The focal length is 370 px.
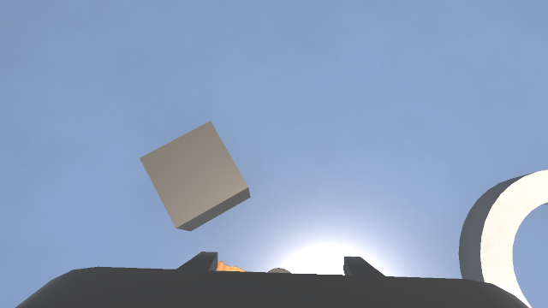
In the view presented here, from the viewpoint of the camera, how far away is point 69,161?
0.24 metres

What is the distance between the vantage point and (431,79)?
0.869 ft

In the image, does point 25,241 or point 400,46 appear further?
point 400,46

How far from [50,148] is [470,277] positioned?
275mm

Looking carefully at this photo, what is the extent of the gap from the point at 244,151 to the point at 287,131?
0.03 m

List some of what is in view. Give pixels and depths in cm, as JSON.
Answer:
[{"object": "block", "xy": [195, 177], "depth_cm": 19.9}]

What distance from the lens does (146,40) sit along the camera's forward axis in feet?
0.87

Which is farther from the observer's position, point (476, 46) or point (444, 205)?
point (476, 46)

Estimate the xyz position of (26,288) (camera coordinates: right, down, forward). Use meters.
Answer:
(-0.147, 0.080, 0.222)

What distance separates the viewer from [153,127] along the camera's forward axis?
0.25m

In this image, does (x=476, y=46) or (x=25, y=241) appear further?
(x=476, y=46)

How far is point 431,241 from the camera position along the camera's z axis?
9.35 inches

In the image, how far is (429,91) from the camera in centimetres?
26.2

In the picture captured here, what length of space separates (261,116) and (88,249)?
5.38 inches

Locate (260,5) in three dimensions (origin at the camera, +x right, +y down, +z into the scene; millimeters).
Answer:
(-10, -109, 274)

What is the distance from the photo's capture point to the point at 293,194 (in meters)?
0.24

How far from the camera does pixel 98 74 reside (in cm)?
25.7

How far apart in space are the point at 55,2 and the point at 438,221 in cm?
30.5
